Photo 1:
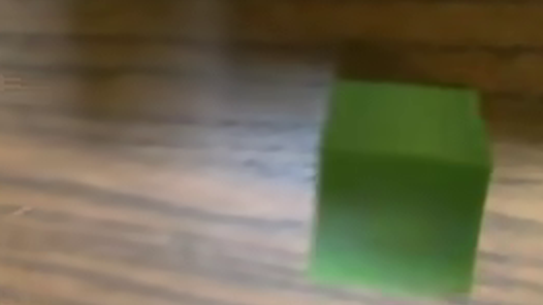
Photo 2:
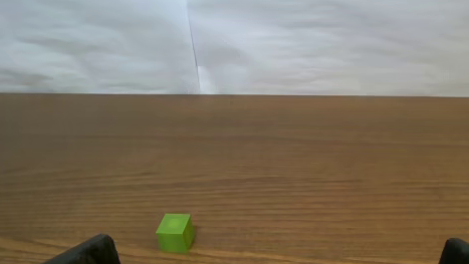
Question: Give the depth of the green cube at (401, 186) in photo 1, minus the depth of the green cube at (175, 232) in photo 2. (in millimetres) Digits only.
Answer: -205

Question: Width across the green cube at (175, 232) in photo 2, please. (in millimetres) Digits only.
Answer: 36

